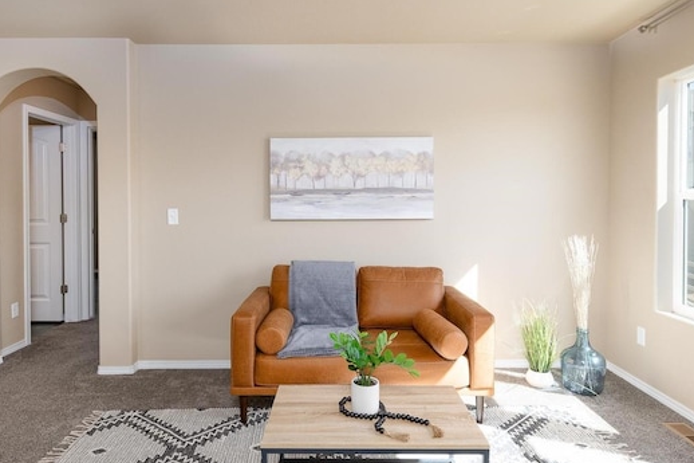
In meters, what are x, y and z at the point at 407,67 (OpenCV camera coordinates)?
(0.48, -1.28, 3.55)

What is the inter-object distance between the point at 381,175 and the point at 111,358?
249cm

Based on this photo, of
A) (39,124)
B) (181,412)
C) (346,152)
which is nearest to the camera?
(181,412)

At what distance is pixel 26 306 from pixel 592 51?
5.36 meters

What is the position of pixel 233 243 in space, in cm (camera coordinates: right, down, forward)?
(-89, 9, 363)

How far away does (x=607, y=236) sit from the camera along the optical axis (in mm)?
3581

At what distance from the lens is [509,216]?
11.8 feet

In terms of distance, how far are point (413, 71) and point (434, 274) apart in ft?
5.21

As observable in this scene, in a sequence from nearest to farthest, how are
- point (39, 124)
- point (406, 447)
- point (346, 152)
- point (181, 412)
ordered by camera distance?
point (406, 447) → point (181, 412) → point (346, 152) → point (39, 124)

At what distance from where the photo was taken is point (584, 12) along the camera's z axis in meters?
2.95

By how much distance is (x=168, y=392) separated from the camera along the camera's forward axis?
316cm

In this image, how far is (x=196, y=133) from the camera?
3.60 metres

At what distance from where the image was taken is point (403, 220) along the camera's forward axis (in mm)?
3586

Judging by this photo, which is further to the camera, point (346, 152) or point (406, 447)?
point (346, 152)

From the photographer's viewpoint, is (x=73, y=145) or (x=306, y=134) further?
(x=73, y=145)

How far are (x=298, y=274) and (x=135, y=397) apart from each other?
1335 millimetres

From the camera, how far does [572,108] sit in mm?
3553

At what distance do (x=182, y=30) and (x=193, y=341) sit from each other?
2.34 m

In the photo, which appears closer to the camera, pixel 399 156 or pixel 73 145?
pixel 399 156

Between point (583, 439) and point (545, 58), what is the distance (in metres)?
2.73

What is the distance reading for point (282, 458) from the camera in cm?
206

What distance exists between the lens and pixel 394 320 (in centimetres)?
320

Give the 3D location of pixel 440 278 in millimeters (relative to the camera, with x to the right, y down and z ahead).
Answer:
(679, 340, 3293)
